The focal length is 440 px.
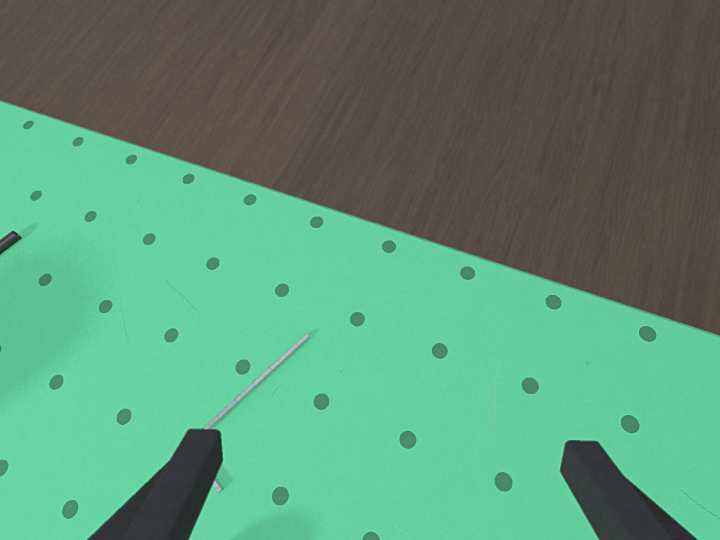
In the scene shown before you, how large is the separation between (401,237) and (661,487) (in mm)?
167

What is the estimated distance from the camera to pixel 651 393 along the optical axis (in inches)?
8.16

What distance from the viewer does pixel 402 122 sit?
131.7 centimetres

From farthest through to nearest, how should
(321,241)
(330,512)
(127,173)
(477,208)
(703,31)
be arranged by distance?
1. (703,31)
2. (477,208)
3. (127,173)
4. (321,241)
5. (330,512)

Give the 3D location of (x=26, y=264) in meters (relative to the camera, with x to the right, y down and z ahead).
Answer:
(-0.201, -0.003, 0.267)

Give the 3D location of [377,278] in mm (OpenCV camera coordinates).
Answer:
(10, 5, 242)

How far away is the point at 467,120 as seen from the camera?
129.8 centimetres

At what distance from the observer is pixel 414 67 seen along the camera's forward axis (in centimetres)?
139.8

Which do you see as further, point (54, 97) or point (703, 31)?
point (54, 97)

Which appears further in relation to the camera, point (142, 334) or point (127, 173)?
point (127, 173)

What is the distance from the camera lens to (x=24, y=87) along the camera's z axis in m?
1.528

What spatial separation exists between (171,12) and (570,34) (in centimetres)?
138.0

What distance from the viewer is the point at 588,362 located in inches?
8.47

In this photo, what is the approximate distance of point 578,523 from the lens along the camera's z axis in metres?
0.190

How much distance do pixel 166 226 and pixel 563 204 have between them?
1.117m

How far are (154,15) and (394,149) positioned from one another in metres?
1.079

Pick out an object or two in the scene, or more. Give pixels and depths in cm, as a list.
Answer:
- hex key [250, 389]: 22.2 cm

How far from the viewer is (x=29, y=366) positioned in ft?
0.791
